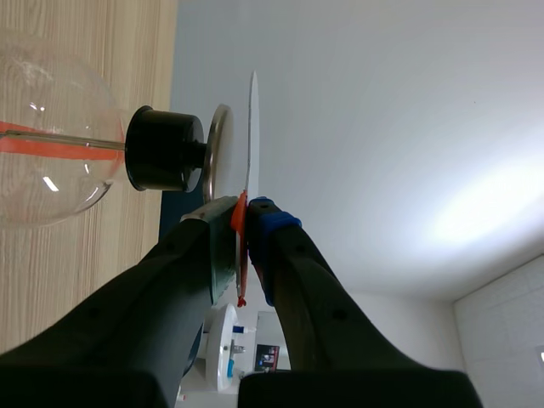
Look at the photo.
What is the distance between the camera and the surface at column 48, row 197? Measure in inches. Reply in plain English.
The z-distance from the camera to the surface at column 48, row 197 is 5.5 in.

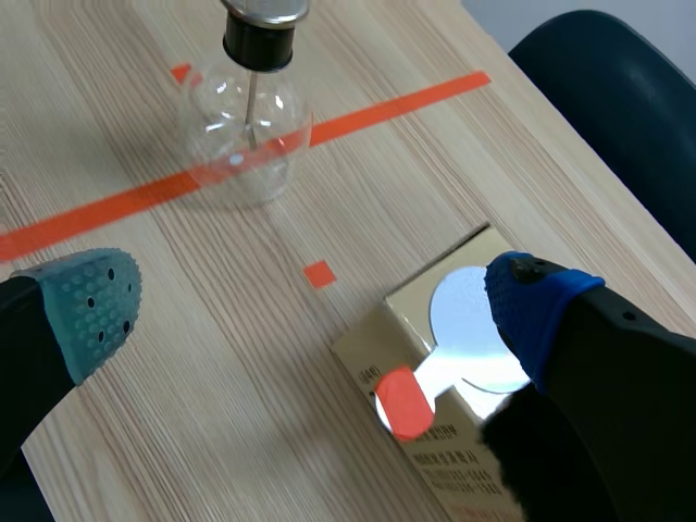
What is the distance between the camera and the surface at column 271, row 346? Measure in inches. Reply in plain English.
The z-distance from the camera to the surface at column 271, row 346 is 11.6 in.

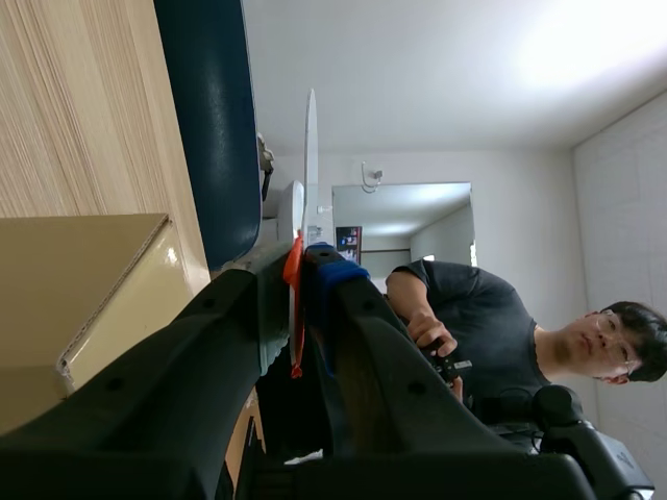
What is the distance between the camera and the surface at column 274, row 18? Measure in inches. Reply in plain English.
The z-distance from the camera to the surface at column 274, row 18 is 56.8 in.

